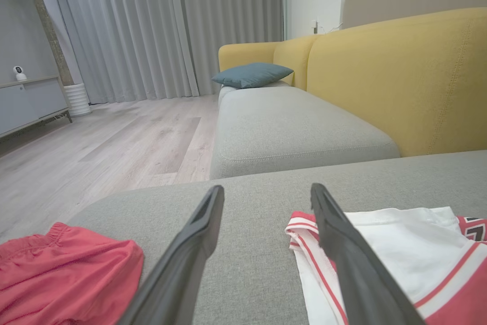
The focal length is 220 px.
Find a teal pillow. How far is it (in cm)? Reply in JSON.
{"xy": [252, 74], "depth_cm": 159.1}
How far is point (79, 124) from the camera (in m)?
2.33
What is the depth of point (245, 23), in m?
3.20
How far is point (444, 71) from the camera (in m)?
0.54
